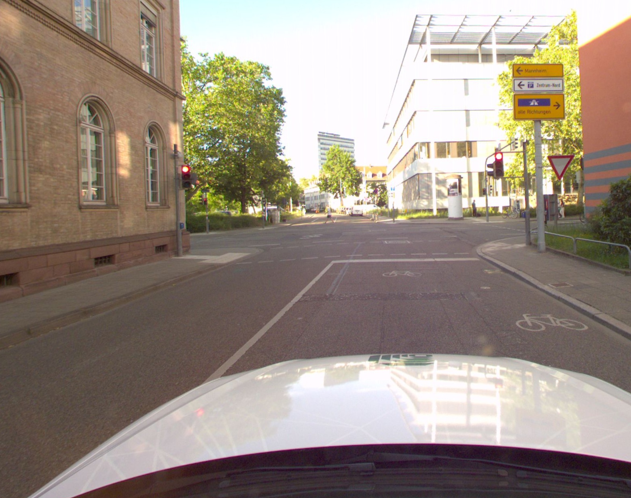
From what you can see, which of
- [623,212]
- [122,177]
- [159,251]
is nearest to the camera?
[623,212]

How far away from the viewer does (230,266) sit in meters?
12.7

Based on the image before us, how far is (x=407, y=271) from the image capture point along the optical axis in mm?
9129

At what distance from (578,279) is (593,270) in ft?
2.88

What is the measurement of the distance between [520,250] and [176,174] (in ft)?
39.5

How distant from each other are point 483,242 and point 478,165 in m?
33.1

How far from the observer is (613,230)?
783cm

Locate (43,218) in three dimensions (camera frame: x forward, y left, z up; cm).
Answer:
(963, 553, 72)

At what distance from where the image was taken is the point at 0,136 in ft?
29.2

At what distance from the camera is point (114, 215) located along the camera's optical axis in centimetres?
1203

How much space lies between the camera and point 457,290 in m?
6.93

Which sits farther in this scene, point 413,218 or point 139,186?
point 413,218

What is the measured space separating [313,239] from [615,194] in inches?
554

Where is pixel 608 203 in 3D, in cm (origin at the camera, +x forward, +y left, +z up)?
(815, -704, 102)

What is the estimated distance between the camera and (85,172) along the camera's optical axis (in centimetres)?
1131

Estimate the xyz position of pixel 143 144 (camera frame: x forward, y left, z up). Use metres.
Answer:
(13.48, 5.20, 3.33)

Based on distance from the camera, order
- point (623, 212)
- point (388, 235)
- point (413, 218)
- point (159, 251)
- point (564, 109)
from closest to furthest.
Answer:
1. point (623, 212)
2. point (564, 109)
3. point (159, 251)
4. point (388, 235)
5. point (413, 218)

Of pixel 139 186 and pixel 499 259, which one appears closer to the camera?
pixel 499 259

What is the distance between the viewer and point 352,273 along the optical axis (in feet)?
30.7

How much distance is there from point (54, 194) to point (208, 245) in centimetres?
1102

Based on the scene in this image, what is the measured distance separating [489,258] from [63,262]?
33.8ft

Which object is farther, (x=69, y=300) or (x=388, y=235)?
(x=388, y=235)

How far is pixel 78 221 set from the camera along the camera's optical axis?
35.1 ft
